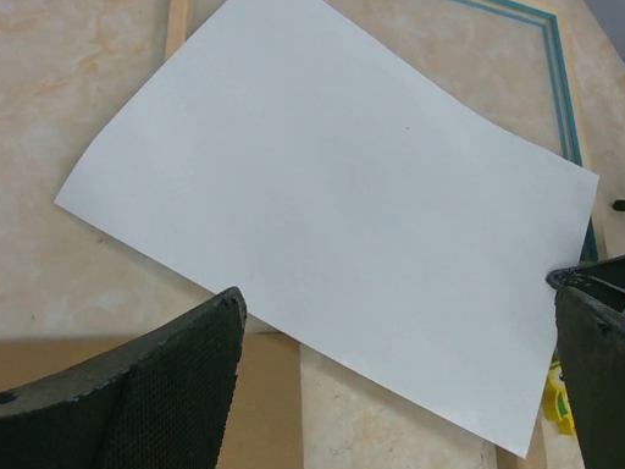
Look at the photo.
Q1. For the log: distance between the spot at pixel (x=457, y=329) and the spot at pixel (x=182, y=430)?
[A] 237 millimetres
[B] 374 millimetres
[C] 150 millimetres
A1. B

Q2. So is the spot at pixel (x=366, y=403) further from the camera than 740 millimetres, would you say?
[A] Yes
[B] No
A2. B

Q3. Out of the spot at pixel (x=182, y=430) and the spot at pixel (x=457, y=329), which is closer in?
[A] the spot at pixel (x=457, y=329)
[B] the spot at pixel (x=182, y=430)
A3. B

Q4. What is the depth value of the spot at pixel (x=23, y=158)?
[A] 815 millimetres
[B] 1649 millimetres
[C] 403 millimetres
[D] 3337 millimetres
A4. C

